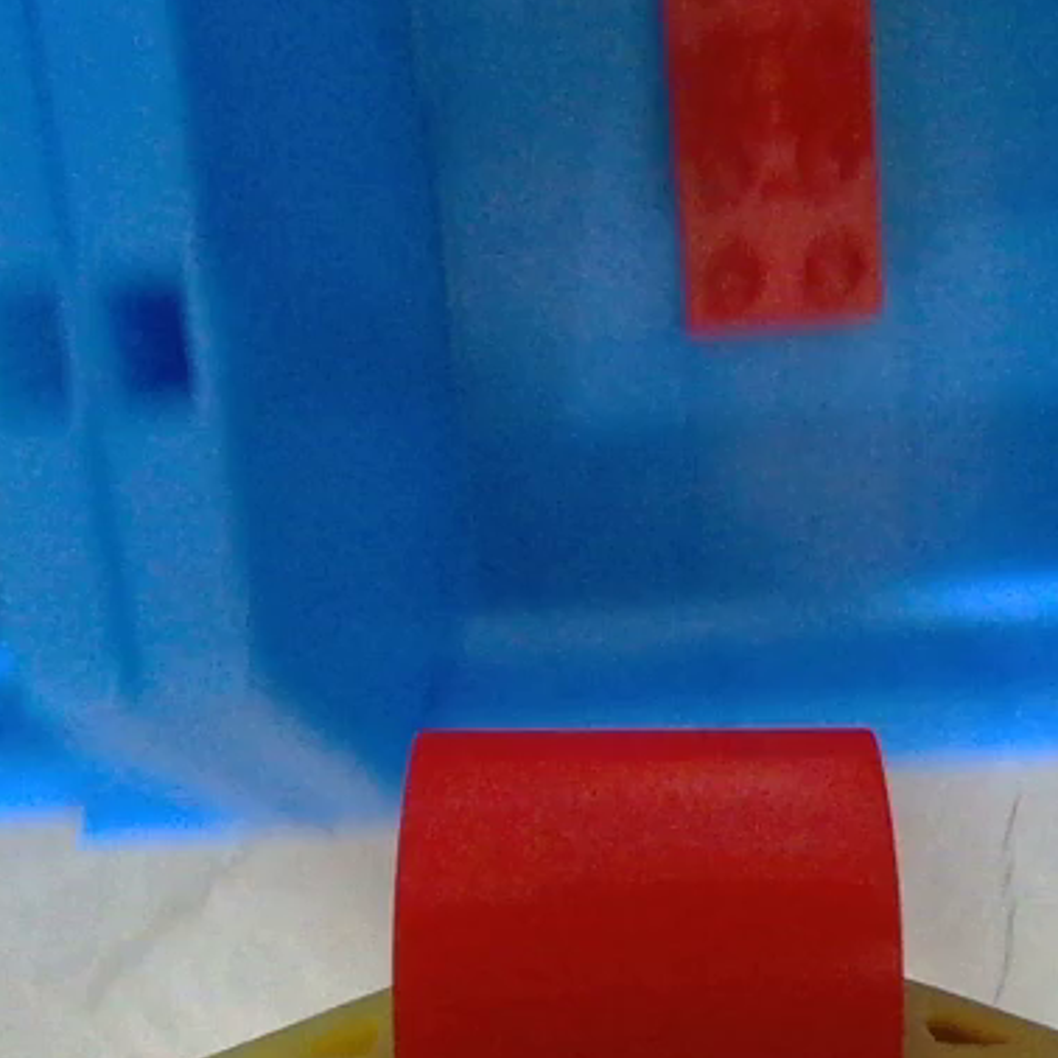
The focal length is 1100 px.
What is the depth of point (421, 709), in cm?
17.2
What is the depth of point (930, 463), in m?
0.201
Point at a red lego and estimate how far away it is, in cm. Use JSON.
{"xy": [768, 32], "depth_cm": 17.0}
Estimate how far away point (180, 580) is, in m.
0.098
